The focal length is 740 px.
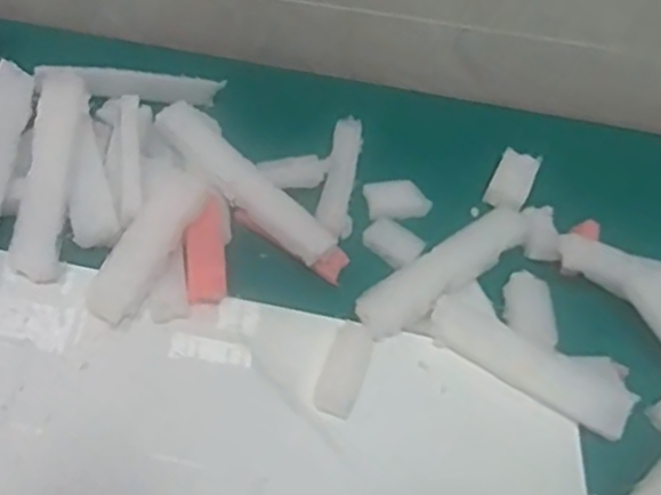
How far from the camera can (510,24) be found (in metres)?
0.718

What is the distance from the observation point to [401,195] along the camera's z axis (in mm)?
646

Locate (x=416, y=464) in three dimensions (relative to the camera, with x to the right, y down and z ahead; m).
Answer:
(0.052, 0.142, 0.512)

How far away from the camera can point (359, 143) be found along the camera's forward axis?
2.148ft

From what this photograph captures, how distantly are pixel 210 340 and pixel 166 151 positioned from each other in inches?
6.60

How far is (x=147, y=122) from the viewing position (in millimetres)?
600

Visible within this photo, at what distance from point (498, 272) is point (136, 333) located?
285 millimetres

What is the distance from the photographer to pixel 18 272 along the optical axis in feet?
1.666

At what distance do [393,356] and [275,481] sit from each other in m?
0.128

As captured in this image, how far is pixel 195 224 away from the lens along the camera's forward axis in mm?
547

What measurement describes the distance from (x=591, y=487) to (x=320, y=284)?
22.3 centimetres

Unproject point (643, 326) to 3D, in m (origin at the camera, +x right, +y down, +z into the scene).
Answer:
(0.227, 0.059, 0.621)

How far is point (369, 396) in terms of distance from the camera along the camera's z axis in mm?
530

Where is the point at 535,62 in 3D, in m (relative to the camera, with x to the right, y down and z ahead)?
(0.185, -0.174, 0.749)

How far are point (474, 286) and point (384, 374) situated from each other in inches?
4.24

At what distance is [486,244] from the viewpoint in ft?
2.001

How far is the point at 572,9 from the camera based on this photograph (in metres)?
0.713
